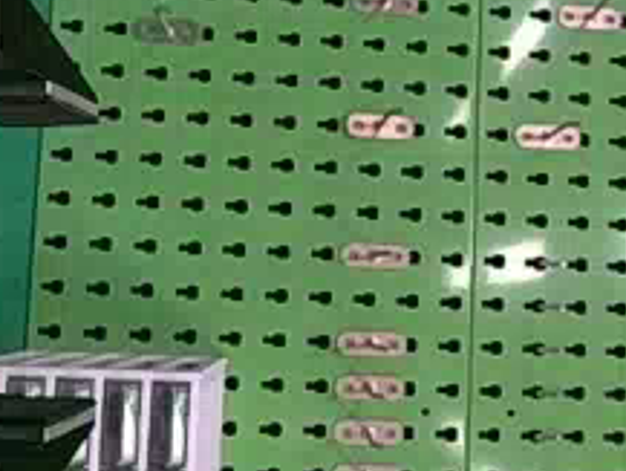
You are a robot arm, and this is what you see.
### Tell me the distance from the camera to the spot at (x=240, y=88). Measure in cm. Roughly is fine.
That's 73 centimeters.

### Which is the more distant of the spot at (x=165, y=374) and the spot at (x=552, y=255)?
I think the spot at (x=552, y=255).

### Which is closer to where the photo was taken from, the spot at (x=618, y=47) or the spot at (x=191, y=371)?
The spot at (x=191, y=371), it seems.

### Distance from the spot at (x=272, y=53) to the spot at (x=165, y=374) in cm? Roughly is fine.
Approximately 39 centimeters.

